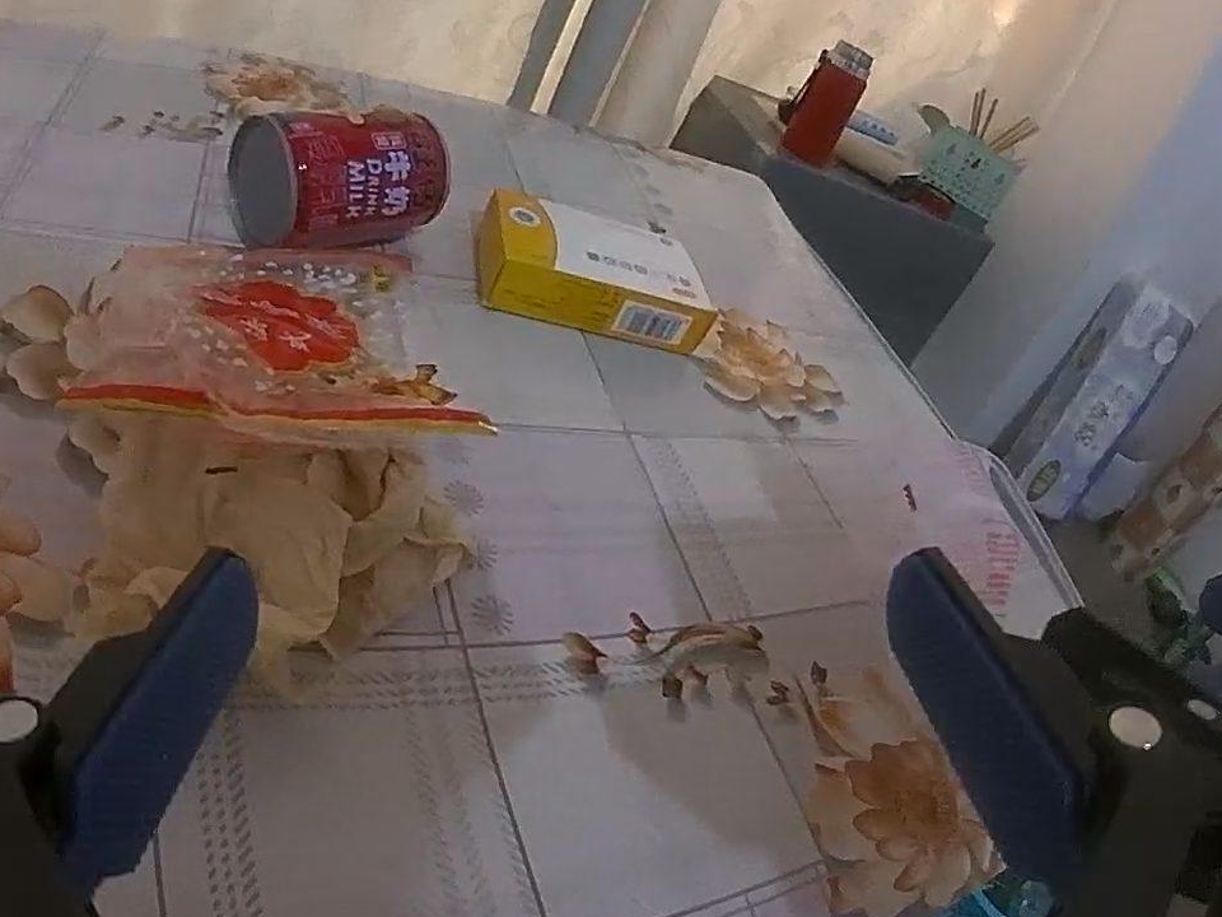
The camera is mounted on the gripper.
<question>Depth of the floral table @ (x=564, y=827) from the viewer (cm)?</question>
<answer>19.3</answer>
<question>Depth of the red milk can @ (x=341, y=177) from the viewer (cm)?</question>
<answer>33.2</answer>
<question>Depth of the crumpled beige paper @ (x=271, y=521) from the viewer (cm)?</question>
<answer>20.6</answer>
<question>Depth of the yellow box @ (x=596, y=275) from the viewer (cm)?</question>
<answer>37.7</answer>
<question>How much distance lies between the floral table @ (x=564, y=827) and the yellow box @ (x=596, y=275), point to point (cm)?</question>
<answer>25.2</answer>
